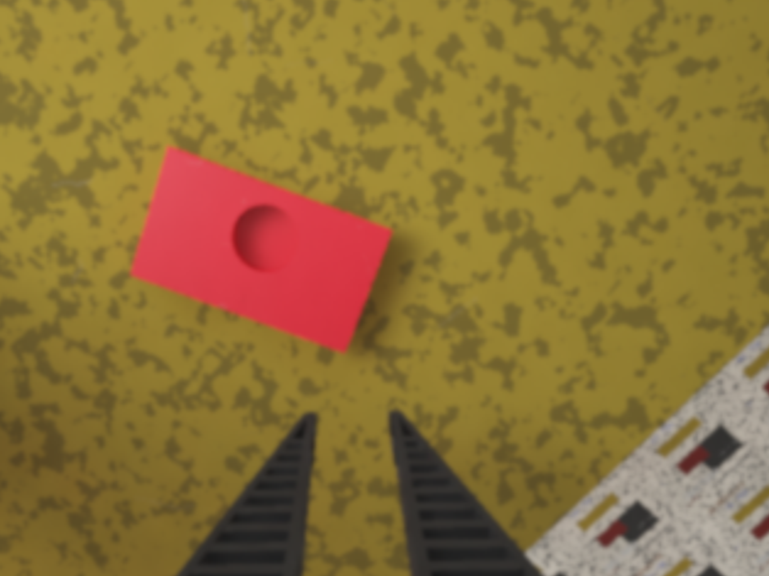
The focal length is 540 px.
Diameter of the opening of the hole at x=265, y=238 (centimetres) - 2.4 cm
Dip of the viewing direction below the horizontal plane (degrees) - 80 deg
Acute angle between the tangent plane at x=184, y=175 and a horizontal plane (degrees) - 0 deg
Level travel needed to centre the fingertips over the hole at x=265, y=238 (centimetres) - 6.4 cm
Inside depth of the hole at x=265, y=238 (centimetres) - 0.7 cm
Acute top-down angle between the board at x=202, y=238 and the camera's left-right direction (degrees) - 21 deg
